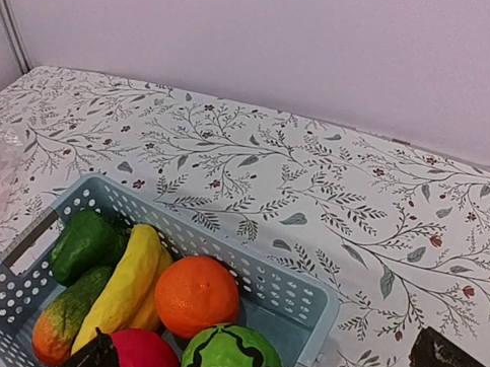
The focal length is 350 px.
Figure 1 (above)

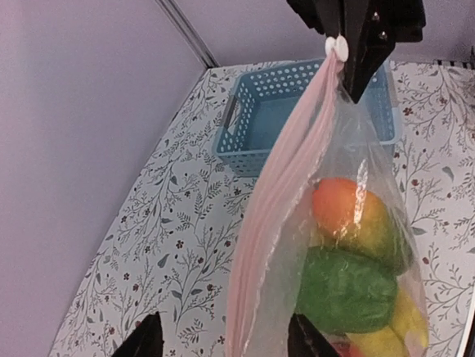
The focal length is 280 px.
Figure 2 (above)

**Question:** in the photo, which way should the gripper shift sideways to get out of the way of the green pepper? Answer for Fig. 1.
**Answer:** right

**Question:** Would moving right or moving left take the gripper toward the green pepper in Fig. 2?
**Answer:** right

